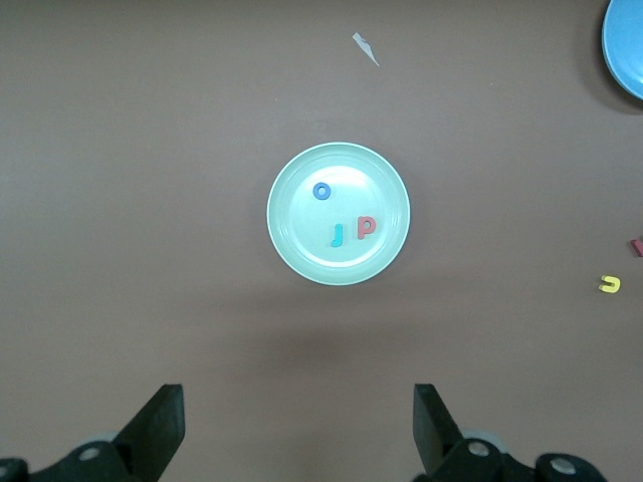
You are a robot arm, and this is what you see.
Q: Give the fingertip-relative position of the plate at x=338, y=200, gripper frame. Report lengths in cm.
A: 2.9 cm to the right / 9.2 cm up / 40.1 cm forward
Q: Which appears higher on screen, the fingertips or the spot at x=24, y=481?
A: the fingertips
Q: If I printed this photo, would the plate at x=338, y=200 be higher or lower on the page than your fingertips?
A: higher
